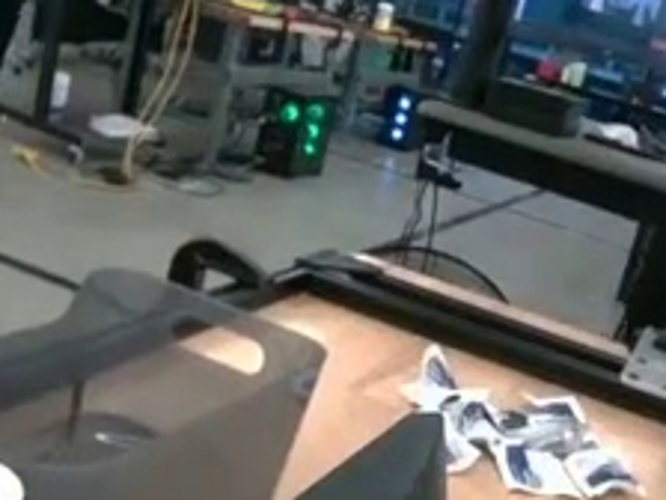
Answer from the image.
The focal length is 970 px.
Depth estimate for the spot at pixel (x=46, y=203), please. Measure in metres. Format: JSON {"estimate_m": 4.021}
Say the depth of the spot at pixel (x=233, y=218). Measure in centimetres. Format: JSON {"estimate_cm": 443.0}
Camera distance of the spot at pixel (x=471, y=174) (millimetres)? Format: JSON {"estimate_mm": 1293}
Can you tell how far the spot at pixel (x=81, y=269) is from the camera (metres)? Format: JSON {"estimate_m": 3.383}
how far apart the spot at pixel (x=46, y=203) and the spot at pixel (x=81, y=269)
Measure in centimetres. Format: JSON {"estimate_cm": 73.8}
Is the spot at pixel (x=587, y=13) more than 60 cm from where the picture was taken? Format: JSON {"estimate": true}
